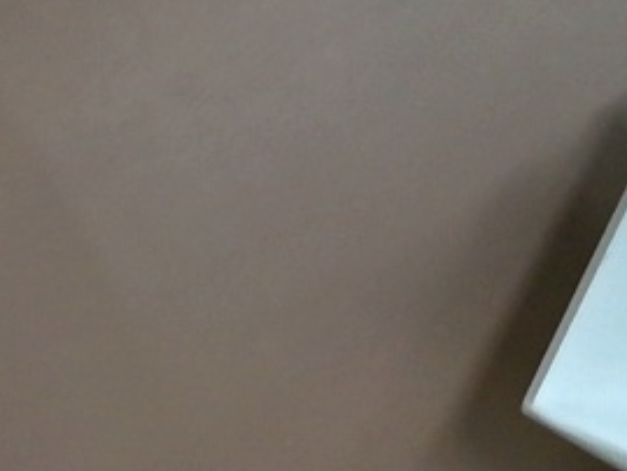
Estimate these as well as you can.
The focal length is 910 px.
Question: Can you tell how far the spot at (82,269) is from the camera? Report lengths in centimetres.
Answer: 51.1 cm

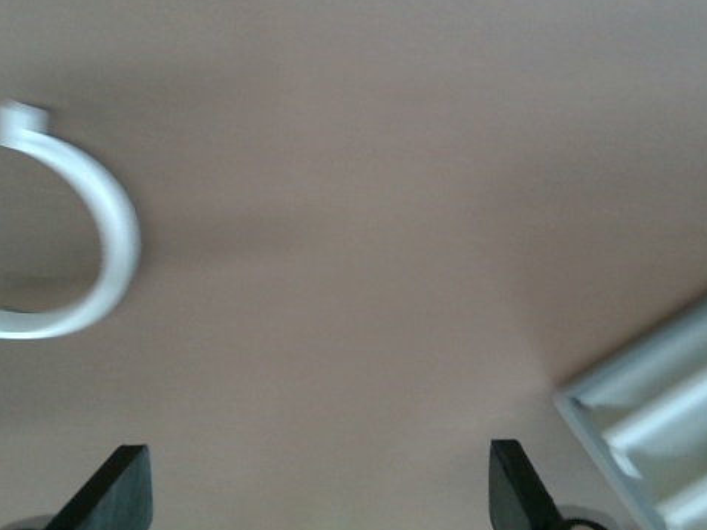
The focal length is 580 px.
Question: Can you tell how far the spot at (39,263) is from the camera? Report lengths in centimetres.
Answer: 44.1 cm

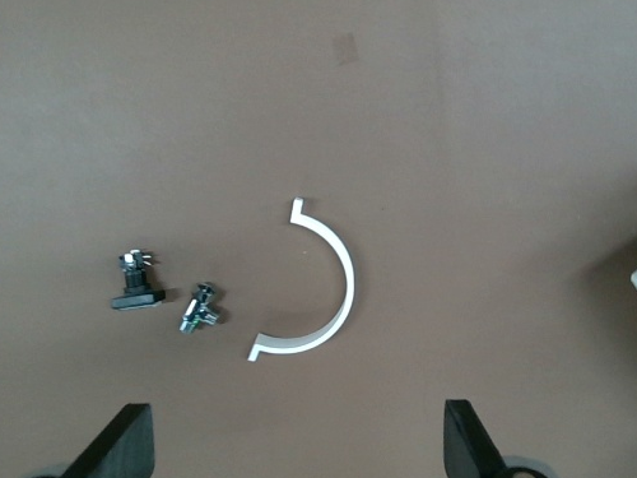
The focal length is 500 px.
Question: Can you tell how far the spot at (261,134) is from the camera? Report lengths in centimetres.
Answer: 53.9 cm

